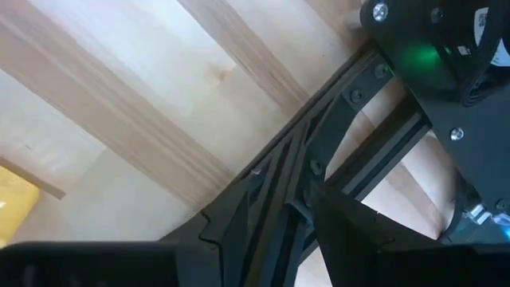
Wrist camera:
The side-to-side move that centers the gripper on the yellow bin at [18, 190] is 15 cm left.
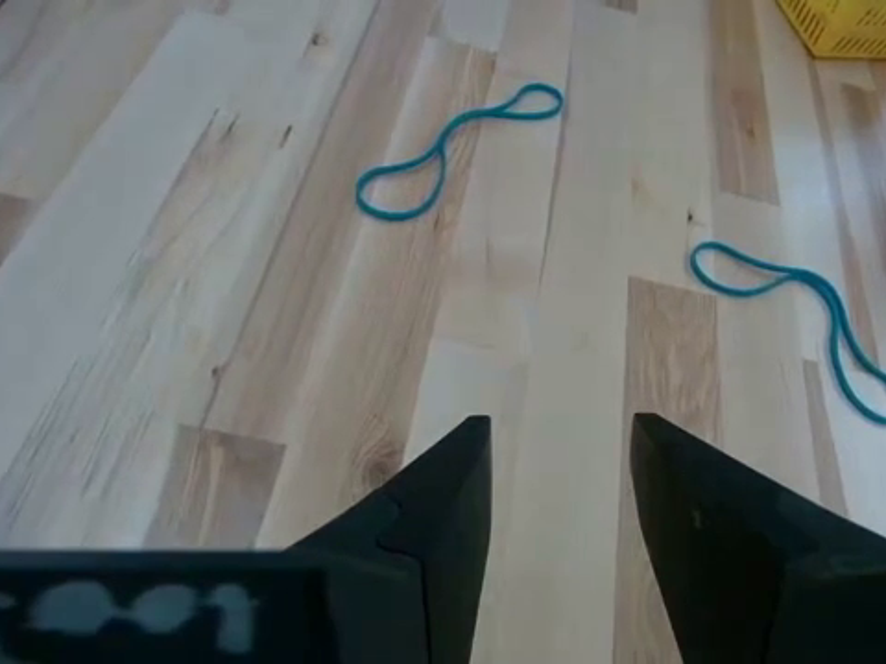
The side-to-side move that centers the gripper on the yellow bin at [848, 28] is 22 cm right.
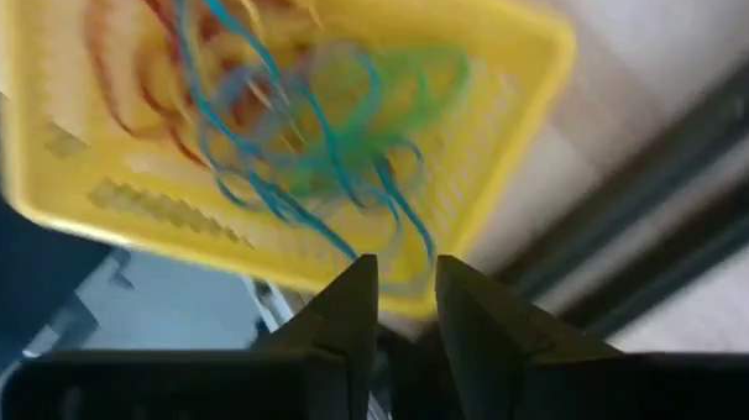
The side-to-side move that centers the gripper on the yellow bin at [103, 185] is 11 cm left.
